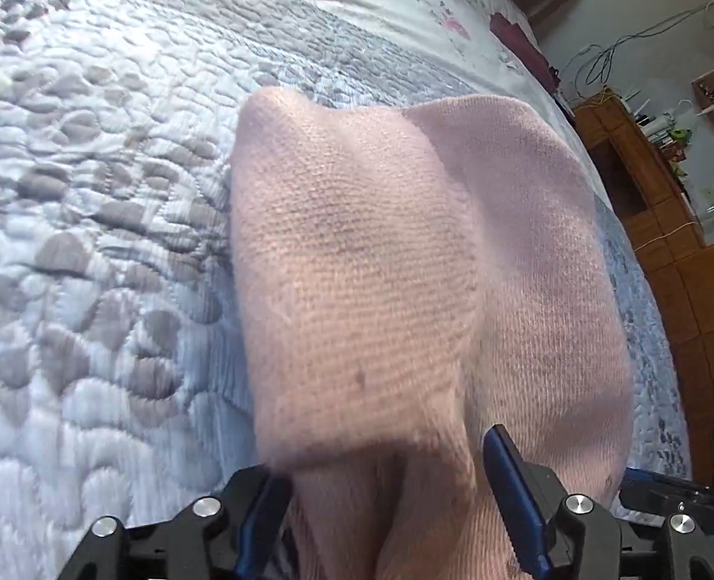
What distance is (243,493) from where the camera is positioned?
76mm

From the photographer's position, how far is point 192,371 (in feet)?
0.433

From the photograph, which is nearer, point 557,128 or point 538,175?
point 538,175

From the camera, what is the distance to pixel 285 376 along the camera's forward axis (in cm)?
8.1

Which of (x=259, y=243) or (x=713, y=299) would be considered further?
(x=713, y=299)

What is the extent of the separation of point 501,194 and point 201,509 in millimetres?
163

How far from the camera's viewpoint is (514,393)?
122 mm

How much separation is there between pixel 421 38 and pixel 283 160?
582 mm

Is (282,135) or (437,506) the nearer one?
(437,506)

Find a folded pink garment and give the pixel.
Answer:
(393,299)

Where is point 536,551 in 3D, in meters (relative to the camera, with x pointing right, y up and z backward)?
(0.036, -0.053, -0.056)

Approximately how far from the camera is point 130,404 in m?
0.112

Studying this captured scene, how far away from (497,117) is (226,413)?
17.8 centimetres

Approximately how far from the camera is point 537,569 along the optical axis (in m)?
0.053

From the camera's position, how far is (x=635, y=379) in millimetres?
385

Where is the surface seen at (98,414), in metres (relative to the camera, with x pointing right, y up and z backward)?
(-0.092, -0.039, -0.103)

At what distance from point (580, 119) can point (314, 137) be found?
237.7 centimetres

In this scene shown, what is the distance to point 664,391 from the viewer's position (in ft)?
1.581
